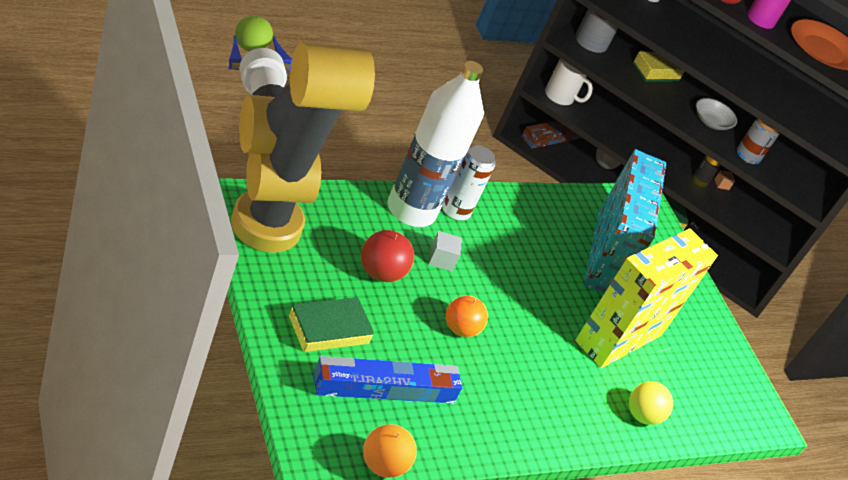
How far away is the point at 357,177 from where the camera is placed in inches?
120.52

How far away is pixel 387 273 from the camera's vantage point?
192.7cm

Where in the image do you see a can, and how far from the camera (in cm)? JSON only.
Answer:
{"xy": [469, 182], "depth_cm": 206.5}

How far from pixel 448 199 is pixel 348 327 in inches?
14.38

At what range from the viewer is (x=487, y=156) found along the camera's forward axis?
205.7 centimetres

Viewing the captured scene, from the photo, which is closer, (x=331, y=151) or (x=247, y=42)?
(x=247, y=42)

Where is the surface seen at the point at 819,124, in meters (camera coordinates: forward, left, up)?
(2.939, -0.934, 0.273)

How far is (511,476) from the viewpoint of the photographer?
70.45 inches

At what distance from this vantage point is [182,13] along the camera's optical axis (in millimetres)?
3290

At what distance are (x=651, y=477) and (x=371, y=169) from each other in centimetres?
101.4

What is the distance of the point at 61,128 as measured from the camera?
2856 millimetres

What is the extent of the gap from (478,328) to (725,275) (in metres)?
1.482

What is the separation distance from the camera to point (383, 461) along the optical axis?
1672 millimetres

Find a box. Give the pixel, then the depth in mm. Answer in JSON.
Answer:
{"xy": [386, 380], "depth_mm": 1783}

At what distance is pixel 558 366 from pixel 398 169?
1255mm

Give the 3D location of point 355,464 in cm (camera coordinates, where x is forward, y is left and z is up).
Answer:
(171.5, 9.4, -30.9)

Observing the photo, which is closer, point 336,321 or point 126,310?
point 126,310

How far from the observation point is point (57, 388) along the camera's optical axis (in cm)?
213.2

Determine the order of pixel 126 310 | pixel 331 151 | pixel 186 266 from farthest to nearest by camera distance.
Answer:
pixel 331 151 > pixel 126 310 > pixel 186 266
